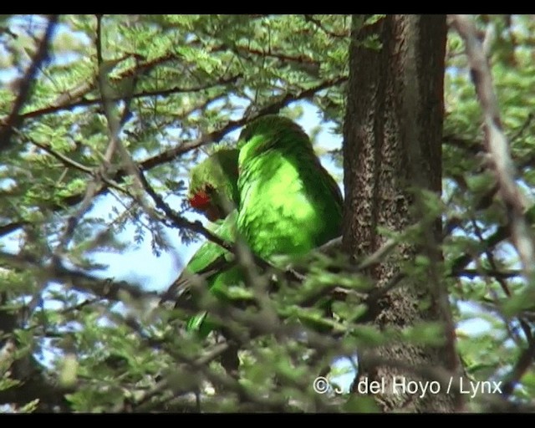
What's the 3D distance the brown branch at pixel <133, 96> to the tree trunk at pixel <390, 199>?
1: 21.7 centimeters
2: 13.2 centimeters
1
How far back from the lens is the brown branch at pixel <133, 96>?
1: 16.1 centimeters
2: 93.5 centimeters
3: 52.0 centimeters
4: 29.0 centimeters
2
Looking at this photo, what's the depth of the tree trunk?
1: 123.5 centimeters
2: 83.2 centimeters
2
